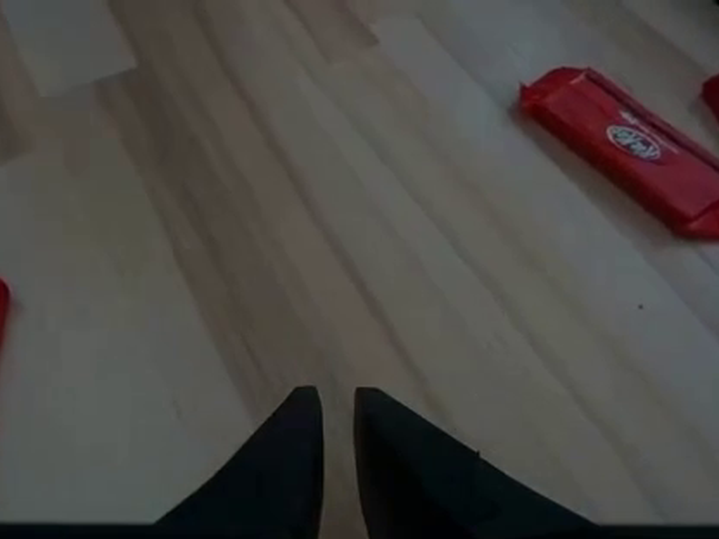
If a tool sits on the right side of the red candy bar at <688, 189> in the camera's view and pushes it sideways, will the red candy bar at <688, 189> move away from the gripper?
No.

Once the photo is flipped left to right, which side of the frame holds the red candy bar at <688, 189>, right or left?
Left.

